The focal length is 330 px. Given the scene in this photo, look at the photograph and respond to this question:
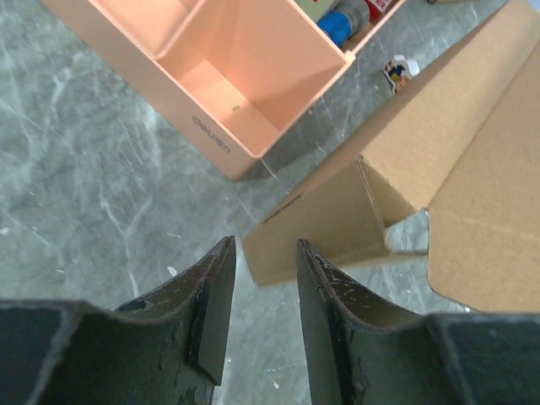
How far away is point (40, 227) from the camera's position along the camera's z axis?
18.0 cm

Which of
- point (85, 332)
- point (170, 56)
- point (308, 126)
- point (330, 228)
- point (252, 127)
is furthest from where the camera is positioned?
point (308, 126)

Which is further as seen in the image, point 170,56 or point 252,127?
point 252,127

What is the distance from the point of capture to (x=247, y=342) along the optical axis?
0.686 feet

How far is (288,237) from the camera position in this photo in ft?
0.55

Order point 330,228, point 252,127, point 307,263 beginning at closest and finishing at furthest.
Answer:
point 307,263 < point 330,228 < point 252,127

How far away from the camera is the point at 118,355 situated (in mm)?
44

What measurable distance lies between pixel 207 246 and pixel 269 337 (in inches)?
2.83

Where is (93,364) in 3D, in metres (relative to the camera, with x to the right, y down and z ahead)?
(-0.021, 0.019, 0.039)

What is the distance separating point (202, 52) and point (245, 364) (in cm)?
21.2

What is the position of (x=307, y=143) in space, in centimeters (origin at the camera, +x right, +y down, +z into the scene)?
(3.2, -5.1, 27.3)

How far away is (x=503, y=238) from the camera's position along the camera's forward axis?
9.8cm

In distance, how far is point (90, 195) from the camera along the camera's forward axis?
19.5 cm

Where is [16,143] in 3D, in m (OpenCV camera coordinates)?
(-0.144, -0.035, 0.186)

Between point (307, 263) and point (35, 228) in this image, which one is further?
point (35, 228)

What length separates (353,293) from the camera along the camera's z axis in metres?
0.09

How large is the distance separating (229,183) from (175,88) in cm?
7.3

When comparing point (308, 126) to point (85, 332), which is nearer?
point (85, 332)

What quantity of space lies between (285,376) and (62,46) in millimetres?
258

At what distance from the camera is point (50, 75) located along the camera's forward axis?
20.3 cm

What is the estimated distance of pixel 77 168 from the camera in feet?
0.64

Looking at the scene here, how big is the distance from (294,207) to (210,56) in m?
0.15

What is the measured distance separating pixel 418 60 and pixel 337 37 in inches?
5.75
